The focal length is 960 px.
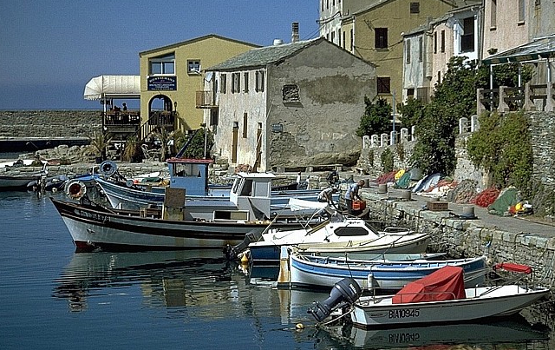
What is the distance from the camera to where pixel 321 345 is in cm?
1775

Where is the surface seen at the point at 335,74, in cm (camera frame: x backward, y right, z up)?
(-4410, 264, 460)

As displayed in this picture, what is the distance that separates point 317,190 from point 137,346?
17.7 metres

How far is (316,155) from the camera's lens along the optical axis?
4411 cm

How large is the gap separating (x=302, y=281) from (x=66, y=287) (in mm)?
6121

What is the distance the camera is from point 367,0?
2194 inches

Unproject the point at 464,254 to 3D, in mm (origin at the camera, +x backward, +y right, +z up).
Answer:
(-24151, 4687, -2001)

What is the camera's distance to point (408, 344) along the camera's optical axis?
17701 millimetres

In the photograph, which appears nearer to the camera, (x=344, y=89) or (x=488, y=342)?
(x=488, y=342)

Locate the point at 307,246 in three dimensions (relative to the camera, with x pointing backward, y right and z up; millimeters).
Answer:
(-24433, 758, -1802)

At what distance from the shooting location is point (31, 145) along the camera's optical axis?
243ft

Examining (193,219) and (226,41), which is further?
(226,41)

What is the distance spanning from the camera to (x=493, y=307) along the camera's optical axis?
1866 cm

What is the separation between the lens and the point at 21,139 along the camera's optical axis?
75538 millimetres

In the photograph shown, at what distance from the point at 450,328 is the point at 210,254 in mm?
11703

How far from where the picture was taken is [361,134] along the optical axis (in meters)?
43.8

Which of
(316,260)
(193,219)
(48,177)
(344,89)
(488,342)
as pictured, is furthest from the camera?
(48,177)

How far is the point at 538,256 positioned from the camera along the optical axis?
20.0m

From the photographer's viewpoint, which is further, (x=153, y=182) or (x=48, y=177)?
(x=48, y=177)

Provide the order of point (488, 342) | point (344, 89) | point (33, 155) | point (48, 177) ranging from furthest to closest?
point (33, 155) → point (48, 177) → point (344, 89) → point (488, 342)

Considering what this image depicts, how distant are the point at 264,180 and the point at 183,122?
3210 centimetres

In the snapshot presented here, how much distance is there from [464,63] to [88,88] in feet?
117

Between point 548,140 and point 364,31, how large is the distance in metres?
27.3
